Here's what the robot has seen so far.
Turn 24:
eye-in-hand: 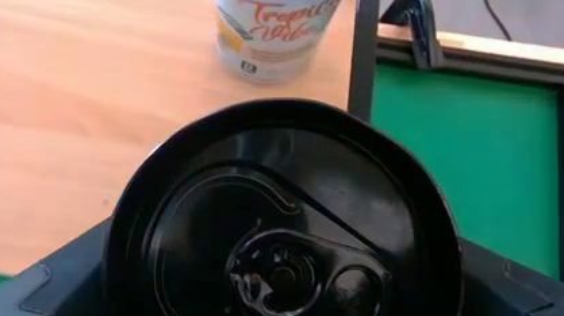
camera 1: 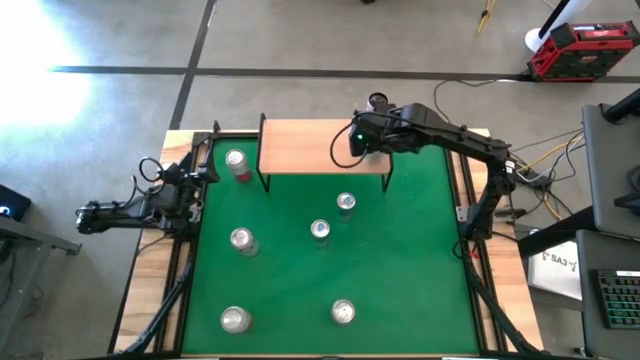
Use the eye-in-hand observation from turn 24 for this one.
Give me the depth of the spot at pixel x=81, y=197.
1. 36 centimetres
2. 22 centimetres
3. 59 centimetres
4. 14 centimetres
2
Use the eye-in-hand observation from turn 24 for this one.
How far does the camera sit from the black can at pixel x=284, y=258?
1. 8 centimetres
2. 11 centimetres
1
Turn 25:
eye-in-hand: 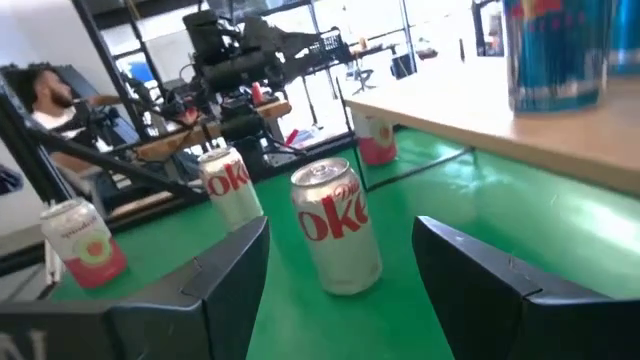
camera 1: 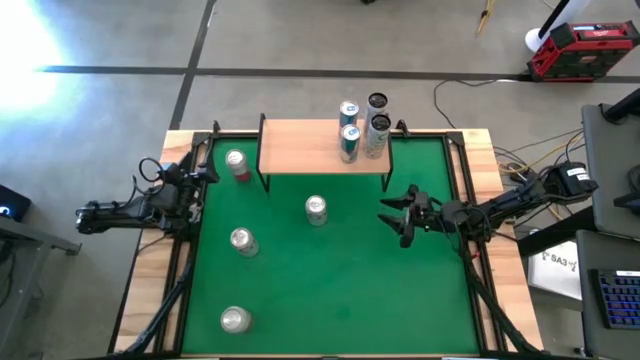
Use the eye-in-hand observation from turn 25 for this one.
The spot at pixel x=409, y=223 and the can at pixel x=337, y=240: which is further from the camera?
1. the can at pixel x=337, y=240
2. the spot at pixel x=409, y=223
2
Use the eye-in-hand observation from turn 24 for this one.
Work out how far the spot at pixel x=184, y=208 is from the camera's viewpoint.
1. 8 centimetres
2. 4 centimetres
1
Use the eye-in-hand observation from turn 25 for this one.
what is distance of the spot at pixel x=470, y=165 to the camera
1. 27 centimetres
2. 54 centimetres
2
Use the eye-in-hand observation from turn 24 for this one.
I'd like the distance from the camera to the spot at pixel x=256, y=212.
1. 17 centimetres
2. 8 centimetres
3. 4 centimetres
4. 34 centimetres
2
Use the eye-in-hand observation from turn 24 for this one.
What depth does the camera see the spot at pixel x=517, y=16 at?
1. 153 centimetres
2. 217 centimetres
1
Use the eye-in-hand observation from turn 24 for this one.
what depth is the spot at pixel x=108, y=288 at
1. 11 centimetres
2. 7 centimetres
2
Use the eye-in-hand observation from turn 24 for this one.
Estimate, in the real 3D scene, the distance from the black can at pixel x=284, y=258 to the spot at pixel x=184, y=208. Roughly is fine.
2 centimetres
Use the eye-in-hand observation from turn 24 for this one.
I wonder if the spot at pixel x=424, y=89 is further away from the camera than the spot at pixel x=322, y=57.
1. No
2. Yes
2
